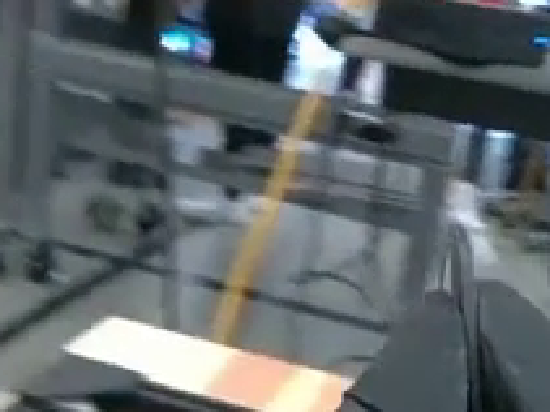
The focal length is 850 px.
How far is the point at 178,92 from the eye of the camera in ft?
7.32

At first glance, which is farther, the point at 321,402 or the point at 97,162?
the point at 97,162

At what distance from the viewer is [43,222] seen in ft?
8.63

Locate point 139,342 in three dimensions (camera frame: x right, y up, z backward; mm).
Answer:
(-102, -106, -678)

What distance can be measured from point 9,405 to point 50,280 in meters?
2.04

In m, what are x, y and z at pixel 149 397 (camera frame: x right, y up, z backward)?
(-0.079, -0.124, -0.570)

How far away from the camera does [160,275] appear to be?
8.721 ft

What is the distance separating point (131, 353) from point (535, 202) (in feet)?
10.17

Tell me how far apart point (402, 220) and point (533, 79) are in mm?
1329

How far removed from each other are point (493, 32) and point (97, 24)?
74.87 inches

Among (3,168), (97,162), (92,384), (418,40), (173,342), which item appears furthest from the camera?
(97,162)

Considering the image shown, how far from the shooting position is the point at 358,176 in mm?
2114

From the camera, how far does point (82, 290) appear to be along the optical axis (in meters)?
2.50

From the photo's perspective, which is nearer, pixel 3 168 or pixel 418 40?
pixel 418 40

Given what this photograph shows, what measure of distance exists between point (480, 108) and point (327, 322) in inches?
67.27

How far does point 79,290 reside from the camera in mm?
2494

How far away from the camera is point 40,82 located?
2.44 meters

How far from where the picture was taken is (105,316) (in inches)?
92.28

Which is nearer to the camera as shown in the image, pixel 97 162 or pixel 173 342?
pixel 173 342

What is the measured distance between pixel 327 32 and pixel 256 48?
143.0cm

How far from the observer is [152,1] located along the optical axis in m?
2.40

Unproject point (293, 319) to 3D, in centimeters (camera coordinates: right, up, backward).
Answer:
(6.0, -31.9, -241.7)

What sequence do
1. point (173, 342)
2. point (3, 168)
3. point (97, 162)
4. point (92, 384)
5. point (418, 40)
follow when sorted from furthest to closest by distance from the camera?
point (97, 162)
point (3, 168)
point (418, 40)
point (173, 342)
point (92, 384)
